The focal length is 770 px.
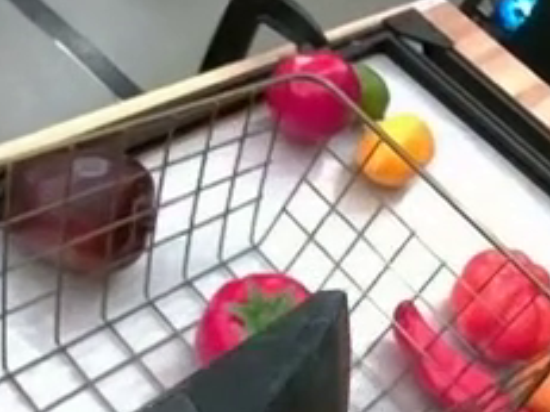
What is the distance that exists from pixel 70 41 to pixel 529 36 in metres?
1.158

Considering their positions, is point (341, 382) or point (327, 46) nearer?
point (341, 382)

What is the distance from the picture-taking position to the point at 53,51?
189.3 centimetres

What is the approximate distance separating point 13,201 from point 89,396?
0.366 feet

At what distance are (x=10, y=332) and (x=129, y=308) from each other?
0.063 meters

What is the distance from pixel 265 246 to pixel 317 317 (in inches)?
17.12

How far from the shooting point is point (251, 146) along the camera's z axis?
59.0 cm

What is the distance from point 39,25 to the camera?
1.934 metres

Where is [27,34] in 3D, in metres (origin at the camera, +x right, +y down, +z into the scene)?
(-0.551, -0.393, 1.896)

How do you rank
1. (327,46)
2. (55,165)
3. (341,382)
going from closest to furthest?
(341,382), (55,165), (327,46)

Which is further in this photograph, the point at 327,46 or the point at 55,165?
the point at 327,46

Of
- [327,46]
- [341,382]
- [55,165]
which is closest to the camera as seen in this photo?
[341,382]

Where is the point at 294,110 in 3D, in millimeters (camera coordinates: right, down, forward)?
(17, -72, 589)

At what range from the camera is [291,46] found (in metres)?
0.683

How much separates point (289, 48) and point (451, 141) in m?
0.168

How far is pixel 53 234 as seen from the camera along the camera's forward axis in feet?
1.436

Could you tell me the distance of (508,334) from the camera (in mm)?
484

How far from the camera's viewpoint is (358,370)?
48.8 centimetres

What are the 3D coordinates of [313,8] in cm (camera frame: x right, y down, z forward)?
(13.0, -63.6, 249.8)

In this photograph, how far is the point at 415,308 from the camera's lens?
1.647 feet

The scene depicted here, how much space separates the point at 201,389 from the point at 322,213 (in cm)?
49.6

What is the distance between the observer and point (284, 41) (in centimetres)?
72.0
